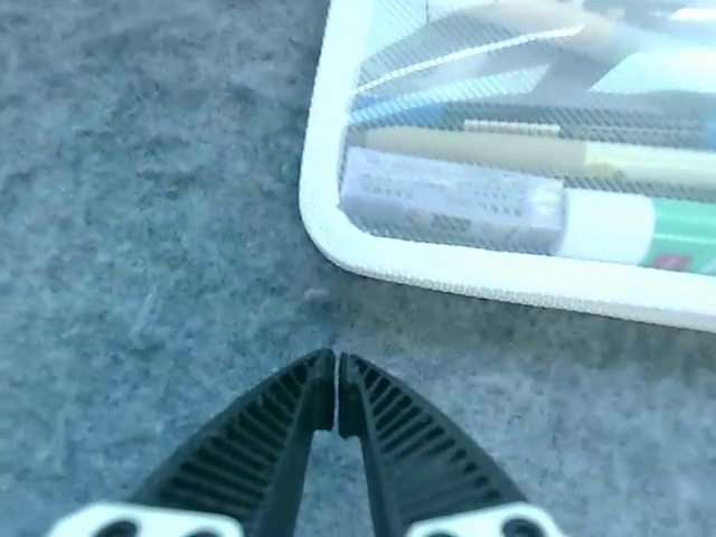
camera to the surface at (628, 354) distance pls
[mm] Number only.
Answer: 141
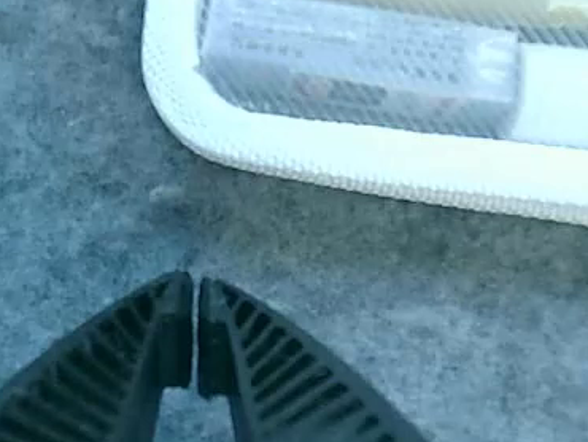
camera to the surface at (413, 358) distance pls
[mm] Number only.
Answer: 144
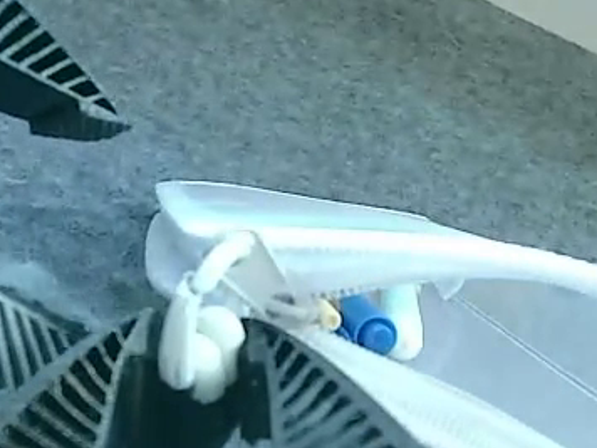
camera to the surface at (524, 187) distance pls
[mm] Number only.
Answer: 400
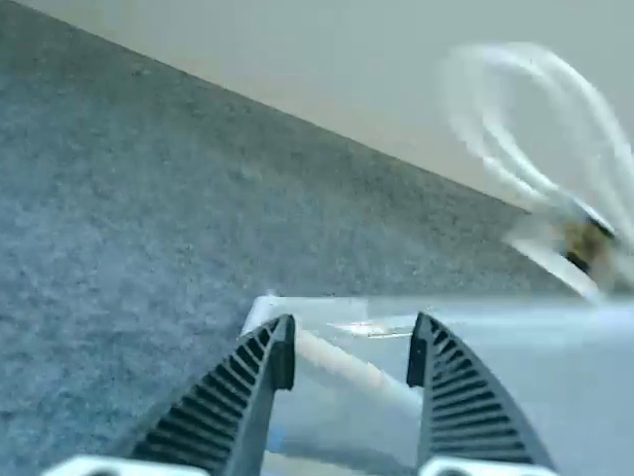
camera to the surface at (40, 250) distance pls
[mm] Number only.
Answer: 269
